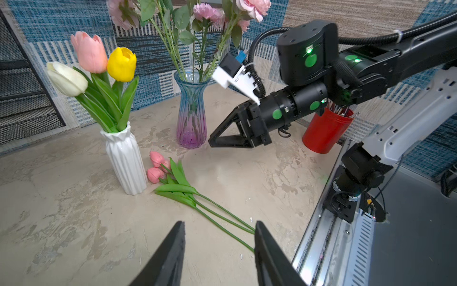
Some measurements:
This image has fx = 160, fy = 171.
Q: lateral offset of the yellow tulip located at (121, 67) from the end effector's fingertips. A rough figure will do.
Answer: 5 inches left
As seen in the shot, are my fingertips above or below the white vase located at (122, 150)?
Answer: below
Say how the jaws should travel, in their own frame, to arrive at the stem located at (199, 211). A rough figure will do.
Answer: 2 inches left, 9 inches down, 8 inches forward
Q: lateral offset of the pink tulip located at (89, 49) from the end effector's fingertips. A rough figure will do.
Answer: 7 inches left
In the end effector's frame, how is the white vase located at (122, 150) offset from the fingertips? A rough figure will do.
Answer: 8 inches left, 3 inches down, 8 inches forward
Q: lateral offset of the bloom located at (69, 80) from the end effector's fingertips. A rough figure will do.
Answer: 7 inches left
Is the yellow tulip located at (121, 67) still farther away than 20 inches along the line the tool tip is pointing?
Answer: no
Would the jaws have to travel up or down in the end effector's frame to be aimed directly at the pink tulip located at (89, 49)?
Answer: up
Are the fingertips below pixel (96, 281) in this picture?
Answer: no
